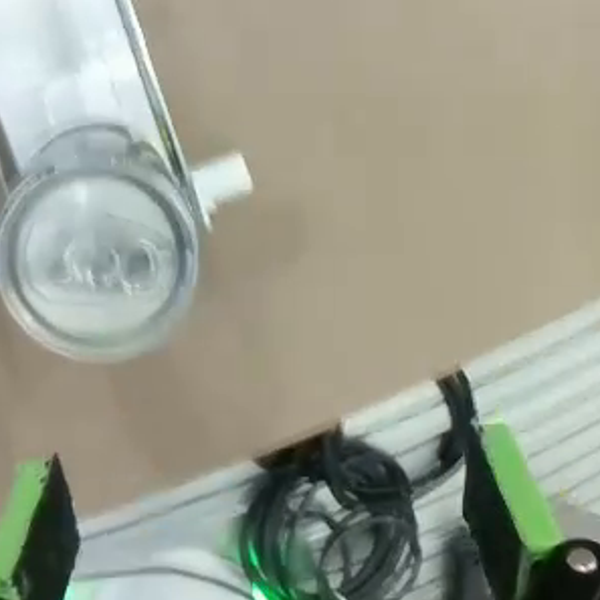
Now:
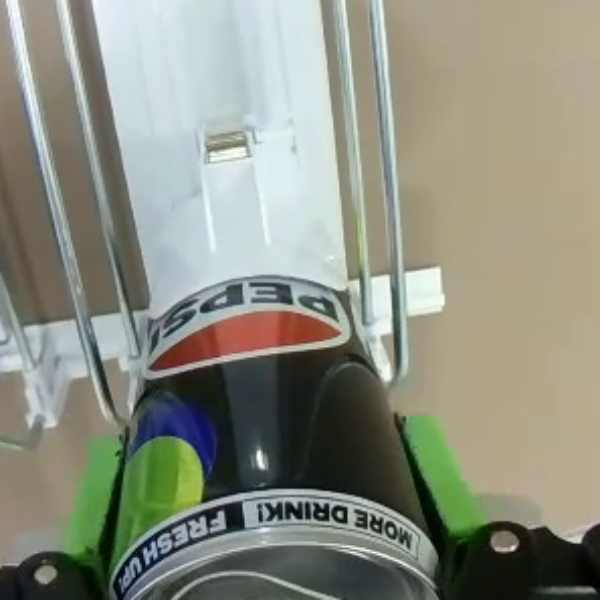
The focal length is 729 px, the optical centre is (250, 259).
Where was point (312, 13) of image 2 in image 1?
out of view
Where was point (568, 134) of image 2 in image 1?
[315, 40]
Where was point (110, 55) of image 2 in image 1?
out of view
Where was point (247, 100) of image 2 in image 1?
[77, 57]
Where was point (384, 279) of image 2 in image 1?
[205, 171]
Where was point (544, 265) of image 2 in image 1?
[327, 141]
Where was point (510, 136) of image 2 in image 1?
[270, 50]
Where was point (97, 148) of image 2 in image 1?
out of view
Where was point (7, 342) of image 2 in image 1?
out of view
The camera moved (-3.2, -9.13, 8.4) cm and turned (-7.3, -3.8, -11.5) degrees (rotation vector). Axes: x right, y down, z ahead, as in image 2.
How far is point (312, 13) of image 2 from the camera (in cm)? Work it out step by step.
Match in image 1: out of view, so can't triangulate
Estimated depth ≈ 20.3 cm
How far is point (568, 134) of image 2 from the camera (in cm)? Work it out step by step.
Match in image 1: (315, 40)
Lens distortion: too large to triangulate
Estimated depth ≈ 23.0 cm
